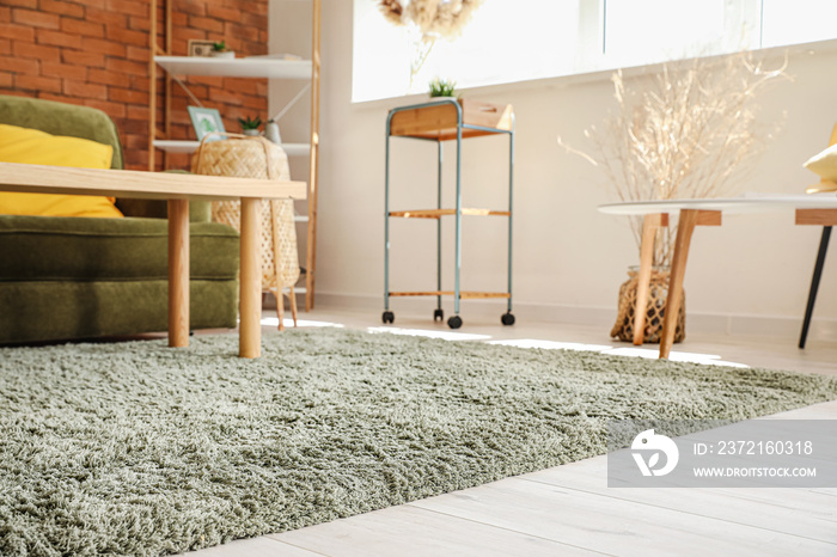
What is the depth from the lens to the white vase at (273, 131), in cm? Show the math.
Opposite edges: (272, 118), (278, 144)
True span parallel to the image plane: about 13.3 cm
Span in pixels = sqrt((278 - 272)^2 + (144 - 118)^2) = 27 px
Focal length: about 850 px
Depth = focal length * true span / span in pixels = 850 * 13.3 / 27 = 418.7 cm
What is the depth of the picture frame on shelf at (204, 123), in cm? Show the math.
Opposite edges: (187, 106), (226, 138)
True span parallel to the image plane: about 25.9 cm
Span in pixels = sqrt((226 - 187)^2 + (138 - 106)^2) = 50 px
Depth = focal length * true span / span in pixels = 850 * 25.9 / 50 = 440.3 cm
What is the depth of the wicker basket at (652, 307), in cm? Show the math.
Opposite edges: (654, 266), (654, 343)
True span parallel to the image plane: about 26.7 cm
Span in pixels = 343 - 266 = 77 px
Depth = focal length * true span / span in pixels = 850 * 26.7 / 77 = 294.7 cm
